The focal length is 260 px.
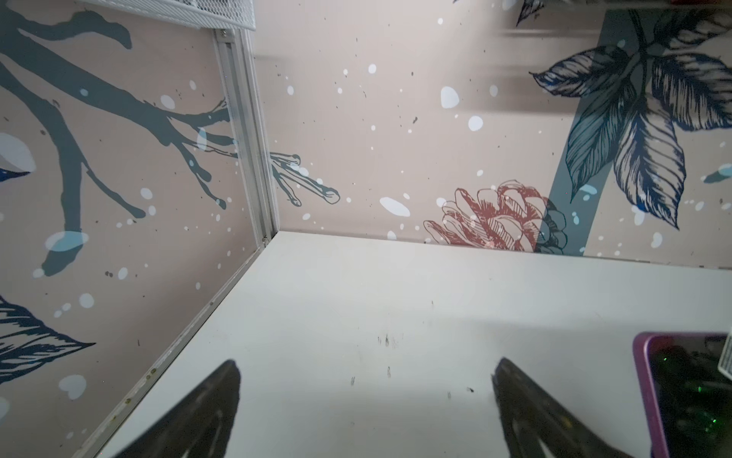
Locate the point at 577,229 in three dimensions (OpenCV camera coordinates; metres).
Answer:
(0.402, 0.010, 0.485)

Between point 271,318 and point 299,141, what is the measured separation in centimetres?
30.4

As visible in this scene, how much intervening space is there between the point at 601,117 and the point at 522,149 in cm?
11.7

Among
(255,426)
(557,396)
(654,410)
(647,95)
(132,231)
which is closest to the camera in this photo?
(654,410)

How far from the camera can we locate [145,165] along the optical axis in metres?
0.307

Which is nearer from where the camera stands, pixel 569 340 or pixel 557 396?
pixel 557 396

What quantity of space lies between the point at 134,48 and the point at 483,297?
1.707 feet

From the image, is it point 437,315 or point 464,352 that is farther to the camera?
point 437,315

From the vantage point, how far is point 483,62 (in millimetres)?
401

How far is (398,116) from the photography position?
0.449 meters

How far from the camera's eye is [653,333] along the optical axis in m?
0.155

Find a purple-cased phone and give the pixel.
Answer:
(689, 396)

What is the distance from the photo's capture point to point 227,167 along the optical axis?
1.469ft

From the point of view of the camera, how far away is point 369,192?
514 mm

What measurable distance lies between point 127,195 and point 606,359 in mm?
571

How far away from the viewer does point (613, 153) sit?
42.9cm

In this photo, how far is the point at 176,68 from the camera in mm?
337

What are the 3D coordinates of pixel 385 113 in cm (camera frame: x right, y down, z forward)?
(3.7, -18.1, 44.9)
